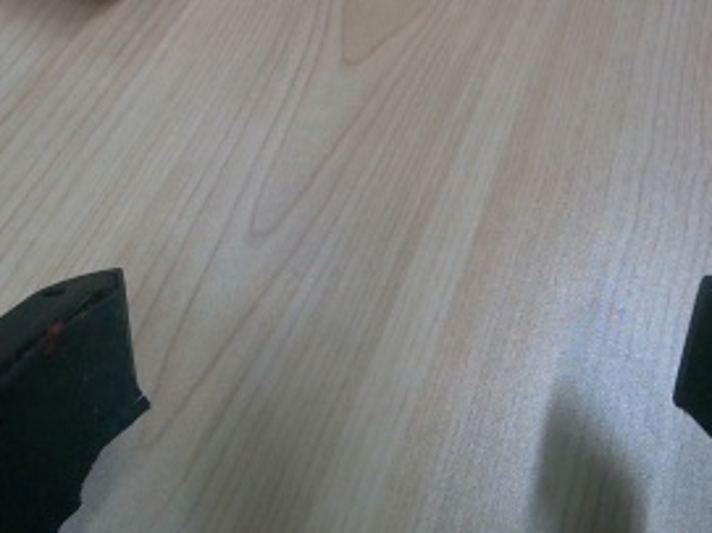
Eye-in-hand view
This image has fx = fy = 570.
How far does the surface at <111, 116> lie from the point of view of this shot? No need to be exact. 150 mm
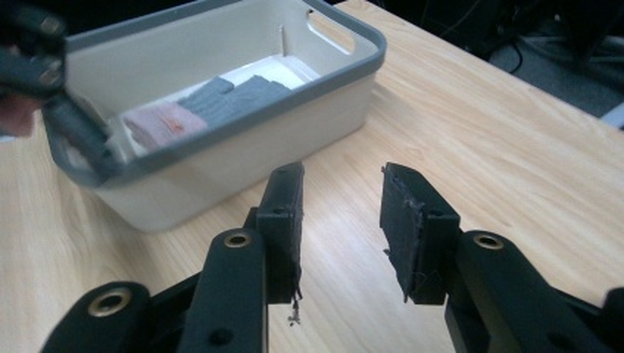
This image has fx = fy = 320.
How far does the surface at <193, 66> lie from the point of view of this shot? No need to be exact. 368 mm
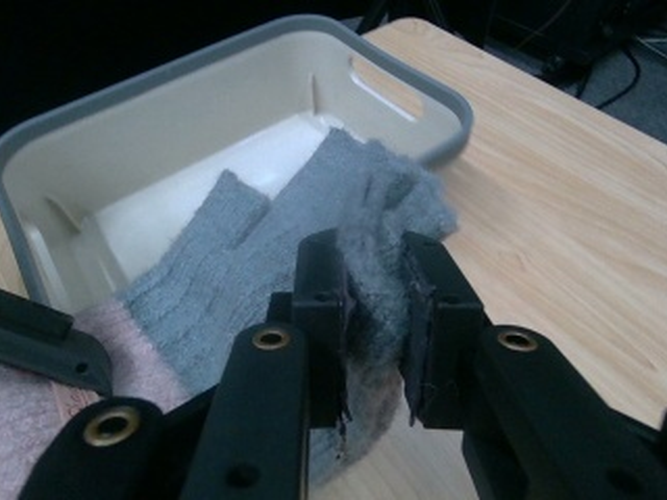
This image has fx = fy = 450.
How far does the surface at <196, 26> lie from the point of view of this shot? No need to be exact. 1184 mm
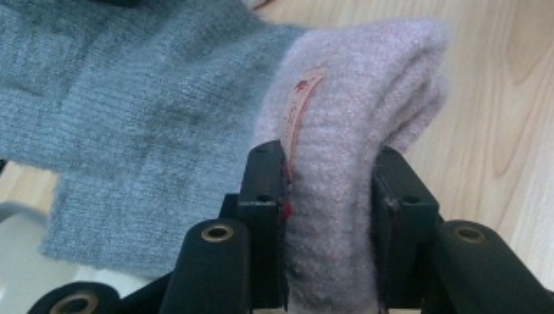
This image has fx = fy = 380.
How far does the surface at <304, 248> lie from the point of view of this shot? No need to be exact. 90 mm
